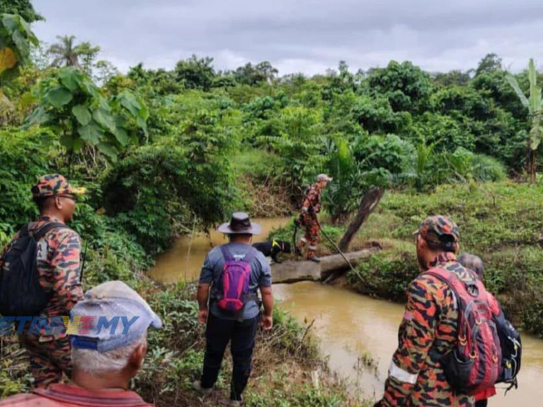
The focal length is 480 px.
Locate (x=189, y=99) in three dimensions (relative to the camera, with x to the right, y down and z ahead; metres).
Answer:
(-2.32, -2.96, 13.87)

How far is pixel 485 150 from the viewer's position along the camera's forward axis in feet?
64.1

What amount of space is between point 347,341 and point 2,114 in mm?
7664

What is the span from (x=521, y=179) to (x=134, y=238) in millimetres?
13322

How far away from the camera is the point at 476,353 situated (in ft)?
7.21

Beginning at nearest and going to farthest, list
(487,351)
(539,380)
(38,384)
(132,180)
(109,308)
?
(109,308) → (487,351) → (38,384) → (539,380) → (132,180)

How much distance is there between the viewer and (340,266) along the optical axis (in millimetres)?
9123

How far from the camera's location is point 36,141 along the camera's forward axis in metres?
6.88

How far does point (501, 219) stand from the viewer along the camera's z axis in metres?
10.2

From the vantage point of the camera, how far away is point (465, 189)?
13562 mm

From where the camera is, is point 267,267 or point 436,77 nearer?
point 267,267

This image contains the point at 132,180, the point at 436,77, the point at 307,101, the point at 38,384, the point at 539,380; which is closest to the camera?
the point at 38,384

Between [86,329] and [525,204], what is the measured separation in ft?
38.1

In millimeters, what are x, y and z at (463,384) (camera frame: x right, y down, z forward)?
(900, 846, 2197)

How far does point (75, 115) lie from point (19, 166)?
3557mm

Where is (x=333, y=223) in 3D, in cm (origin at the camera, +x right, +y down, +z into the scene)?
(156, 51, 1201)

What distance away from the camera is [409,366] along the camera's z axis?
224 centimetres

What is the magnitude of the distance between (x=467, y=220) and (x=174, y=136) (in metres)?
6.53

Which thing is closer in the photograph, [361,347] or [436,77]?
[361,347]

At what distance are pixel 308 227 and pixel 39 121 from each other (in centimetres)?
577

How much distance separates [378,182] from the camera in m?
12.4

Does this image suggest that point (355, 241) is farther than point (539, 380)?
Yes

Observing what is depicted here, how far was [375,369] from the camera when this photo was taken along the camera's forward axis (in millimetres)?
5556
